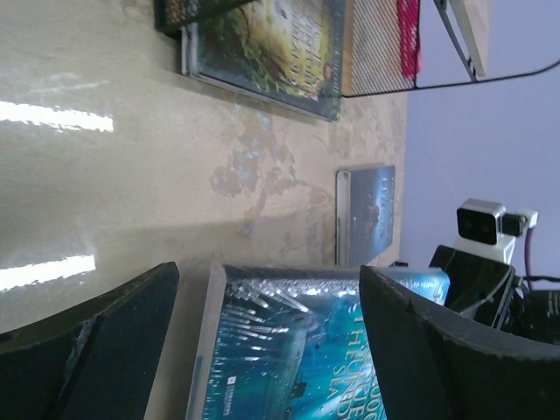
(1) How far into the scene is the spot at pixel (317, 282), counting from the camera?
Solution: about 21.6 cm
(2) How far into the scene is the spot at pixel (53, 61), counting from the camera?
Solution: about 16.7 cm
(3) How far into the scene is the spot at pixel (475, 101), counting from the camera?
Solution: about 71.4 cm
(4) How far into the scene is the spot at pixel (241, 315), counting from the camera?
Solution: about 19.4 cm
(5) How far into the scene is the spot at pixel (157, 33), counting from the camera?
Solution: about 21.4 cm
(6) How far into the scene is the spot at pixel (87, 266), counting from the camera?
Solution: about 18.9 cm
